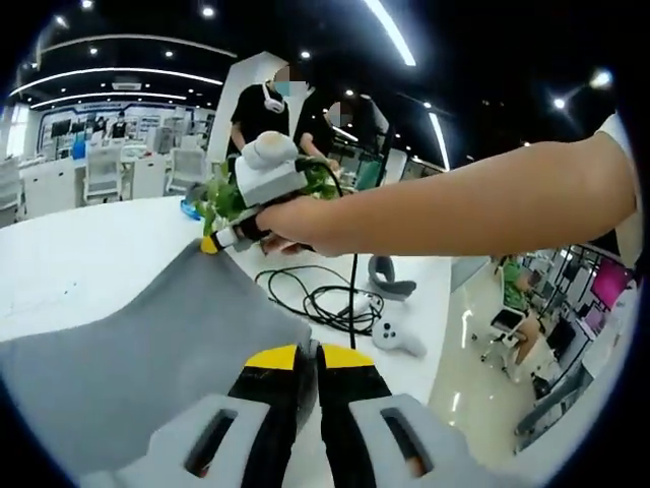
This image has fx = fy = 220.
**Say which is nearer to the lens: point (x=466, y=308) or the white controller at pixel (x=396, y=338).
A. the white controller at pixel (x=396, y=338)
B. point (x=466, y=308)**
A.

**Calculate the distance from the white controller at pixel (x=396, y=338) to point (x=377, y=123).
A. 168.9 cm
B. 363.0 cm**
A.

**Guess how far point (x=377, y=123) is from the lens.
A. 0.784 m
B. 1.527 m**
B.

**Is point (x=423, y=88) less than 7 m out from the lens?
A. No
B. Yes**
B.

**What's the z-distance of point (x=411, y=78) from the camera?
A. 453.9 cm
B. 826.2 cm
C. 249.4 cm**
C.

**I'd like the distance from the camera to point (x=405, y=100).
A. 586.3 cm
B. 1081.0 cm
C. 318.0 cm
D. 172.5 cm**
C.

